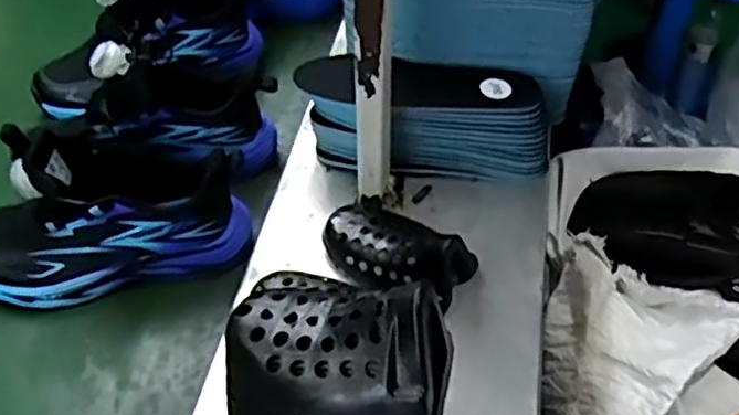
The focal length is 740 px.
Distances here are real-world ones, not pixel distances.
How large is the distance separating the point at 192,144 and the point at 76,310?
167 mm

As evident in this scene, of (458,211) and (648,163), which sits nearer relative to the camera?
(458,211)

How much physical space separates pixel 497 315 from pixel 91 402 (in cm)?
30.9

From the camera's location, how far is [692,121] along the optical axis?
3.463 feet

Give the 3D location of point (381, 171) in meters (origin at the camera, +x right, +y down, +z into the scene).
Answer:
(0.011, -0.029, 0.614)

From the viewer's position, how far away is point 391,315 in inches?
15.61

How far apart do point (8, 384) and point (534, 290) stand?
40.5cm

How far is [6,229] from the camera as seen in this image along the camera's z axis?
1.946ft

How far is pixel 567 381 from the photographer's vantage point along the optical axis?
2.232 ft

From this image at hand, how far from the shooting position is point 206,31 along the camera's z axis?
756 millimetres

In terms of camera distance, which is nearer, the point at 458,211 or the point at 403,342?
the point at 403,342

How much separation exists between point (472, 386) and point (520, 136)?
23.3 cm

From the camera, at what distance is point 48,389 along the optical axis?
0.56 metres

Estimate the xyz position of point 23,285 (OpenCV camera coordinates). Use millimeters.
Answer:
(-265, 61, 592)

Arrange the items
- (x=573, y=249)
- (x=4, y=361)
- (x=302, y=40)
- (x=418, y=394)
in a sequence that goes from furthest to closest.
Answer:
1. (x=302, y=40)
2. (x=573, y=249)
3. (x=4, y=361)
4. (x=418, y=394)

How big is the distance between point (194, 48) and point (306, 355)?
442 mm

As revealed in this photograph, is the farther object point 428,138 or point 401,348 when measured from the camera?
point 428,138

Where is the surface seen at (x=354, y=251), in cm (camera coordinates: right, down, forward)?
(-1.2, 3.4, 58.3)

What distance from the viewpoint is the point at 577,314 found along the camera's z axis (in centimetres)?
70.7

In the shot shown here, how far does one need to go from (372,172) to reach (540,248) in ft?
0.50

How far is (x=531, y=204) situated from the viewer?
649 millimetres

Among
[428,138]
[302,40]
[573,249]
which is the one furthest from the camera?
[302,40]

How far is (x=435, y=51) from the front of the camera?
0.64 meters
